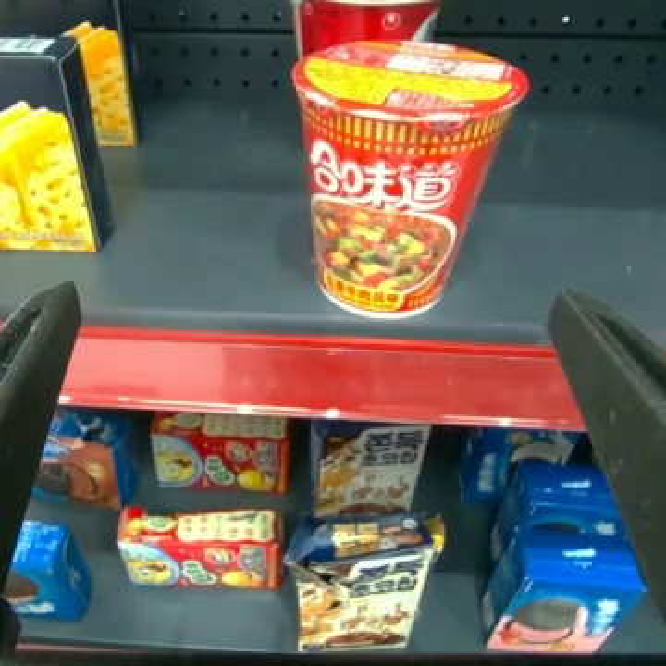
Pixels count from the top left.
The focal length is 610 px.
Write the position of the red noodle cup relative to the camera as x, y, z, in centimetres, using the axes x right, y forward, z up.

5.3, 22.7, 9.0

